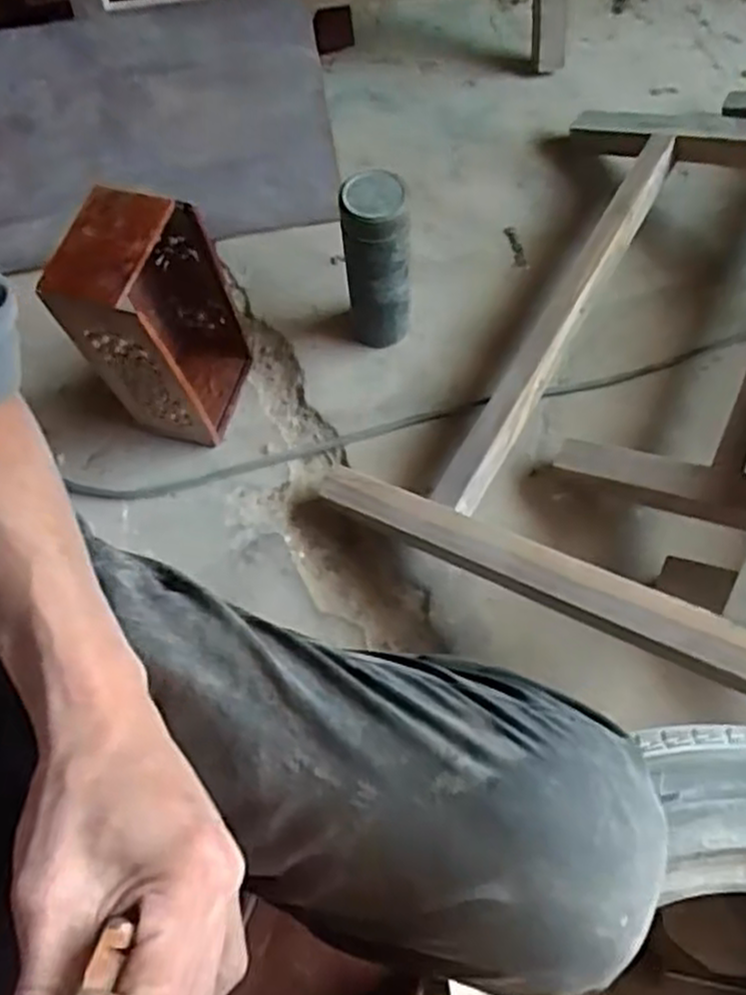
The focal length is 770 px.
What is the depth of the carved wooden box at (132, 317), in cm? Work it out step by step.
Edge pixels: (80, 209), (234, 410)
True size ≈ 25.5 cm
Size in pixels = sqrt((234 - 80)^2 + (410 - 209)^2) = 253 px
Distance from the camera = focal length * true size / size in pixels = 770 * 25.5 / 253 = 77.6 cm
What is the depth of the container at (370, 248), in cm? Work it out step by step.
Edge pixels: (370, 169), (386, 347)
True size ≈ 19.6 cm
Size in pixels = sqrt((386 - 370)^2 + (347 - 169)^2) = 179 px
Distance from the camera = focal length * true size / size in pixels = 770 * 19.6 / 179 = 84.3 cm
